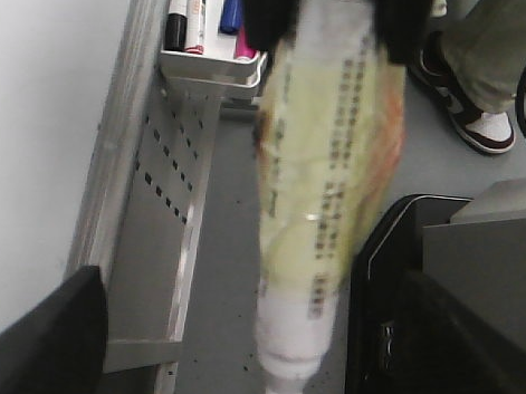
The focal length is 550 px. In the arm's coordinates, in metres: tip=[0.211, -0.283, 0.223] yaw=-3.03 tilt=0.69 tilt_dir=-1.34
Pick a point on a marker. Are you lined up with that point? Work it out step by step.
Marker: pixel (200, 0)
Where the gripper would land if lowered vertically: (249, 308)
Gap right in the picture ≈ -0.060 m
Gap up in the picture ≈ 0.239 m
Picture right, in the arm's axes = (cos(yaw), sin(yaw)) = (cos(-3.03), sin(-3.03)) = (-0.994, -0.111)
Picture up, in the arm's axes = (-sin(yaw), cos(yaw)) = (0.111, -0.994)
Move = gap right × picture right + gap up × picture up = -0.060 × (-0.994, -0.111) + 0.239 × (0.111, -0.994) = (0.086, -0.231) m
New position = tip + move = (0.211, -0.283) + (0.086, -0.231) = (0.297, -0.514) m
Distance to move = √(0.086² + (-0.231)²) = 0.246 m
Lined up (within 0.02 m)? 0.246 ≥ 0.02, so no
